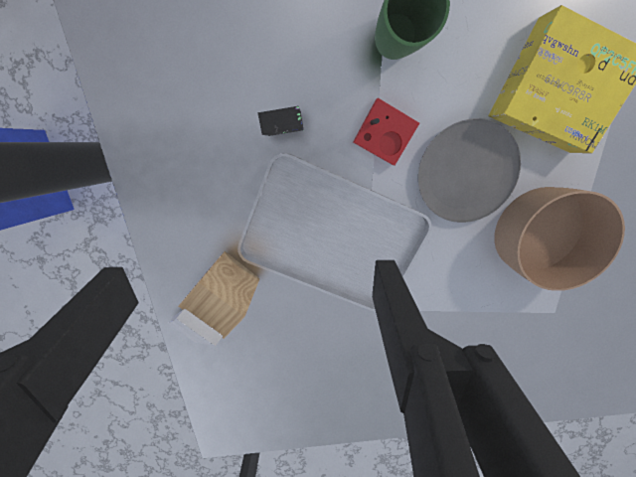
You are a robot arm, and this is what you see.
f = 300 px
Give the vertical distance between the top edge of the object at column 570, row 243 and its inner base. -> 2.1 inches.
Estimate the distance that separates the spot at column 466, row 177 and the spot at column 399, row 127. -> 4.5 inches.
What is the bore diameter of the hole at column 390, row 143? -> 1.1 inches.
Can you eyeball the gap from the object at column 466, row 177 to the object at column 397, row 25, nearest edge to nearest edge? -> 3.7 inches.
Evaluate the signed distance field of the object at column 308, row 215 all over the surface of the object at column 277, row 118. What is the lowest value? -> 0.9 inches.
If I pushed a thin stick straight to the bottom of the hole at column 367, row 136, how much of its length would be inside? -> 0.3 inches.
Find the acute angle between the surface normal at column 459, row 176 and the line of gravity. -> 0 degrees.
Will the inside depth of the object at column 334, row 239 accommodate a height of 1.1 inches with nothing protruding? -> No.
